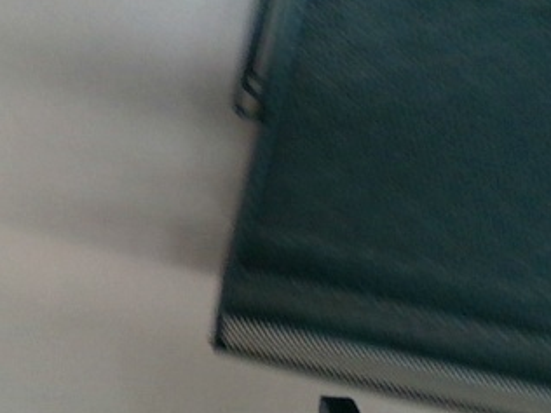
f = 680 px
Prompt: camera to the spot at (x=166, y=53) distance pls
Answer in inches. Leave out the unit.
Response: 16.6

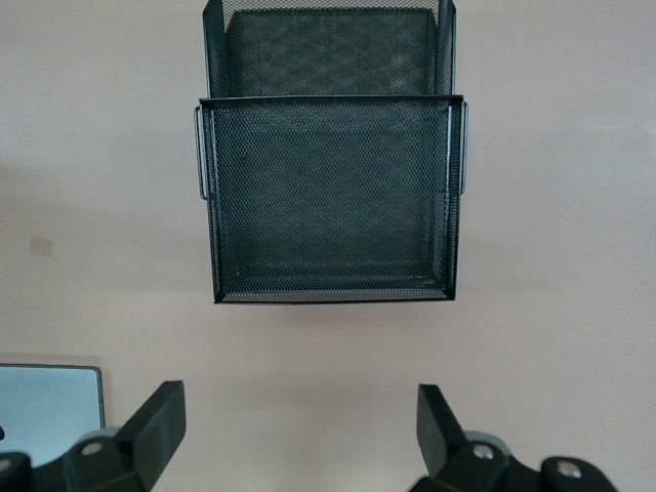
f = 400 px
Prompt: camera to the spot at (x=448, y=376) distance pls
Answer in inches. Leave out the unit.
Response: 23.0

